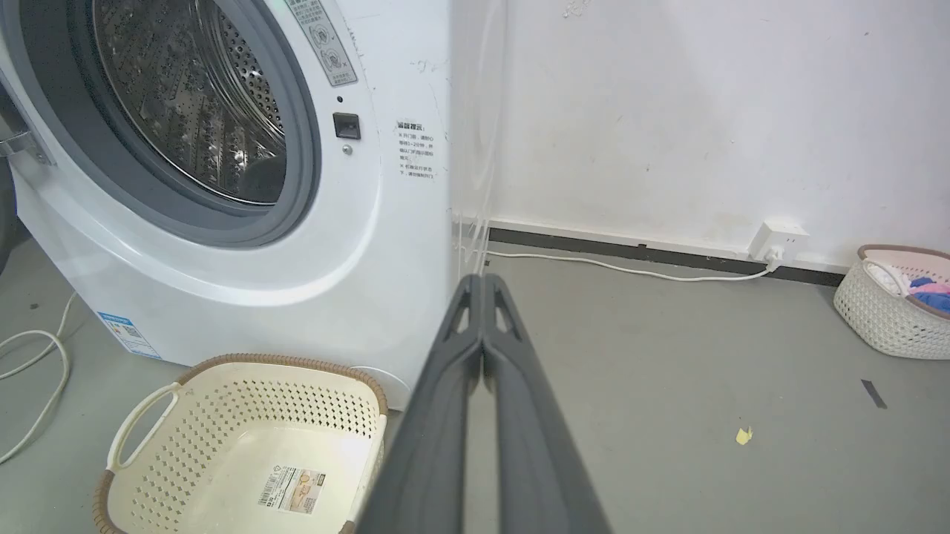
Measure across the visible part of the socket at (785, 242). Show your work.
Physical span ≈ 11.6 cm
Opposite edges: (753, 239), (806, 245)
Span in pixels = √((806 − 753)² + (245 − 239)²) = 53 px
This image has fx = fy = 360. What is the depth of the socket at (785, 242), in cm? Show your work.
Depth = focal length × physical span / span in pixels = 360 × 11.6 / 53 = 78.8 cm
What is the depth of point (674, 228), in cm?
87.8
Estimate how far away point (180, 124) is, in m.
0.531
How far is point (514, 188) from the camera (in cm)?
88.2
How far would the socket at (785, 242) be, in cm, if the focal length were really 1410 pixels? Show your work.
Depth = focal length × physical span / span in pixels = 1410 × 11.6 / 53 = 308.6 cm
